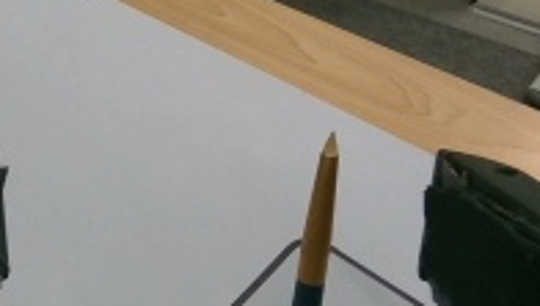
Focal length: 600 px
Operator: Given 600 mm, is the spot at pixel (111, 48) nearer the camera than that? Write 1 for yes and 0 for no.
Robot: 1
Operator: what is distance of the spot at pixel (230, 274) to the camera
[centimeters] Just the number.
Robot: 27.4
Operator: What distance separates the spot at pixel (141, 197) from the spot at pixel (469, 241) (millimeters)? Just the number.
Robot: 227
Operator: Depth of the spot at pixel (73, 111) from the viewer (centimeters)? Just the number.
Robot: 33.9
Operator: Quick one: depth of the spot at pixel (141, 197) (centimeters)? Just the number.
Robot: 30.1
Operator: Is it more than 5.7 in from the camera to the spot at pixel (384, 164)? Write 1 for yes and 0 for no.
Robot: 1
